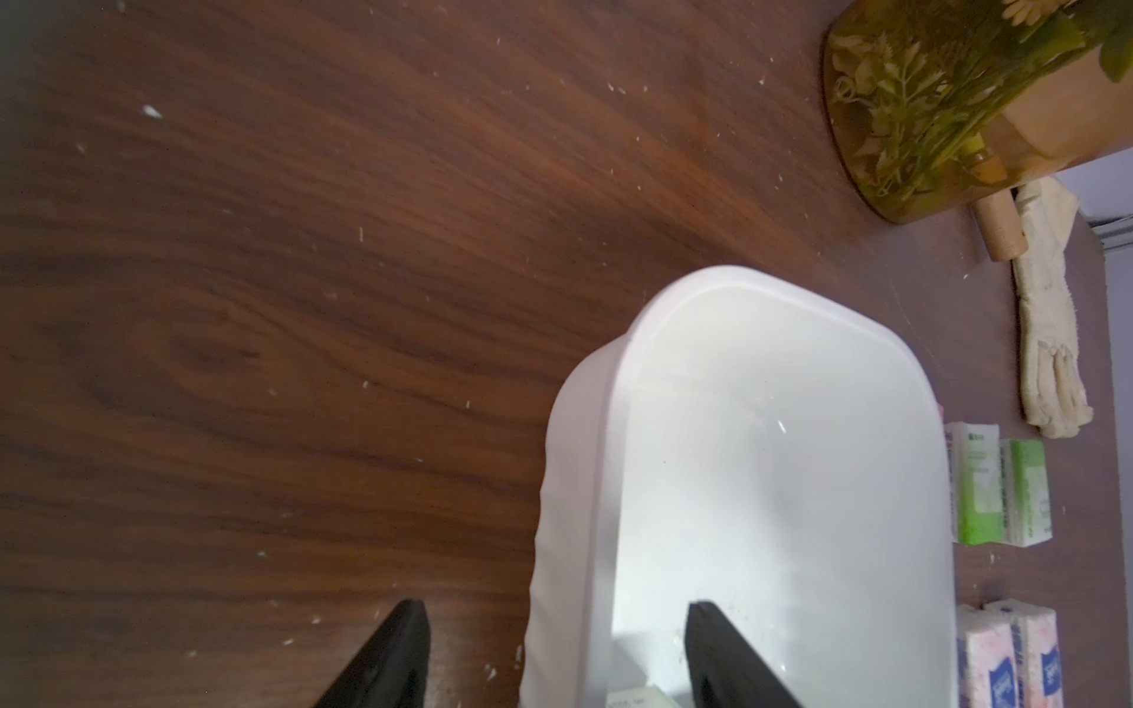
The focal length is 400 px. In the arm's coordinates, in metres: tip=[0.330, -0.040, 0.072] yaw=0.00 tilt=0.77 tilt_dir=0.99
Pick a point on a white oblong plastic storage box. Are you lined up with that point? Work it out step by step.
White oblong plastic storage box: pixel (745, 482)
Where the gripper would land if it went straight down: (567, 610)
Offset right in the picture ≈ 0.124 m
Offset up in the picture ≈ 0.021 m
Picture right, in the arm's axes = (cos(yaw), sin(yaw)) = (cos(0.00), sin(0.00)) = (1.000, 0.000)
Picture up, in the arm's axes = (-sin(yaw), cos(yaw)) = (0.000, 1.000)
Move = offset right × picture right + offset up × picture up = 0.124 × (1.000, 0.000) + 0.021 × (0.000, 1.000) = (0.124, 0.021) m
Target = tip + move = (0.330, -0.040) + (0.124, 0.021) = (0.454, -0.019) m
Distance to move = √(0.124² + 0.021²) = 0.126 m
Lined up (within 0.02 m)? 0.126 ≥ 0.02, so no
